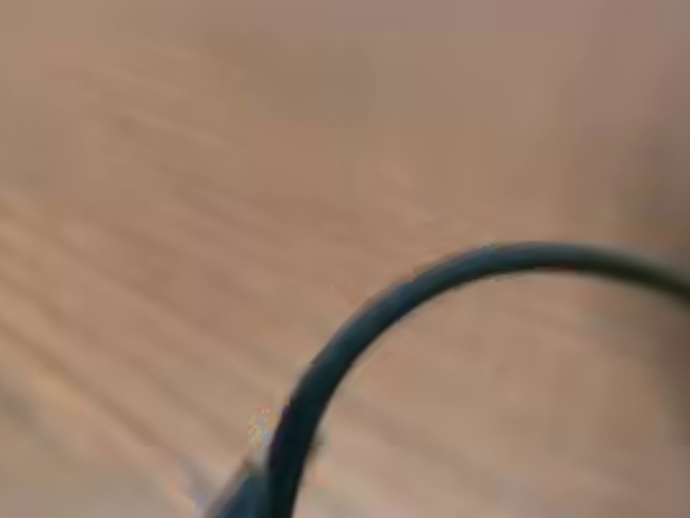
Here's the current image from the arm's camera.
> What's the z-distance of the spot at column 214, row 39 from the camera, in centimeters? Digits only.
23
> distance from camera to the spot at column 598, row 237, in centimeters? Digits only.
19
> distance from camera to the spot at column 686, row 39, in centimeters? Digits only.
20
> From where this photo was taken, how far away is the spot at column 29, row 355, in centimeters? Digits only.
23
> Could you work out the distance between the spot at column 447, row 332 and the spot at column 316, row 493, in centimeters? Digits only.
5
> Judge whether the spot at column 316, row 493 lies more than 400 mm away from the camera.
nope
